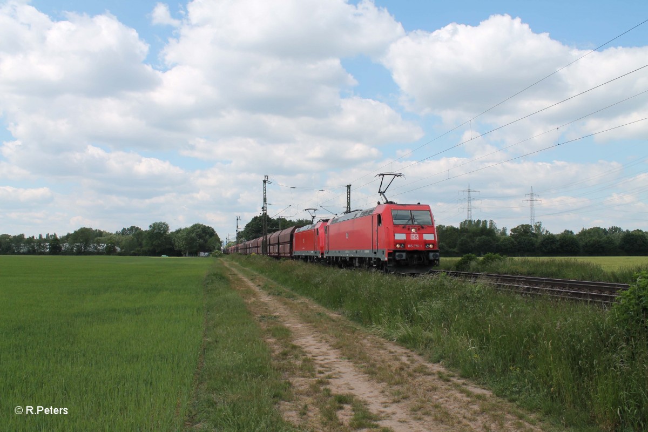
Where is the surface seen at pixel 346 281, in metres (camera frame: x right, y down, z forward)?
(0.76, 2.21, 15.56)

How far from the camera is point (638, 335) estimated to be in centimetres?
553

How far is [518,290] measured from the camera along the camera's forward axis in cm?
1326

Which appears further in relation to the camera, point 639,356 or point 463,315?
point 463,315

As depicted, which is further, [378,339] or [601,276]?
[601,276]

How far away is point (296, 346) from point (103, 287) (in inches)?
613

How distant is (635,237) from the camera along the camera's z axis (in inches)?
2311

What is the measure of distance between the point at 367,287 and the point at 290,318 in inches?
96.6

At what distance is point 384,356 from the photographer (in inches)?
318

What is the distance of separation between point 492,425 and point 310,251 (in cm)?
3387

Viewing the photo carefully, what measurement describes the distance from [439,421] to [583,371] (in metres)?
1.91

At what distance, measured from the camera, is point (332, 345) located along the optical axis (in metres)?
9.05

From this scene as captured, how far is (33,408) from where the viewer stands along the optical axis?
16.0ft

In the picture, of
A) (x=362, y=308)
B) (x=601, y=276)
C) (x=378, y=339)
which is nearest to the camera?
(x=378, y=339)

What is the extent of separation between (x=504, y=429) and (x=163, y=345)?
587 cm

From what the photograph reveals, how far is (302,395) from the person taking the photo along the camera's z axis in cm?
605

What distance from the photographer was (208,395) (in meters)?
5.73

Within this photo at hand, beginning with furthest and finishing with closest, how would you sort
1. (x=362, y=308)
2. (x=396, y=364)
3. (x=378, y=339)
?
1. (x=362, y=308)
2. (x=378, y=339)
3. (x=396, y=364)

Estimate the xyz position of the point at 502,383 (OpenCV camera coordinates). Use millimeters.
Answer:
(2380, 2236, 6098)

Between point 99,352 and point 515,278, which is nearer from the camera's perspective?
point 99,352

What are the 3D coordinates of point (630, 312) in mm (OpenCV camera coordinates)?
(3857, 1213, 5754)

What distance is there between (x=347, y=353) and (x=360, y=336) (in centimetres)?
168

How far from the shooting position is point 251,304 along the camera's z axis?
51.8 feet
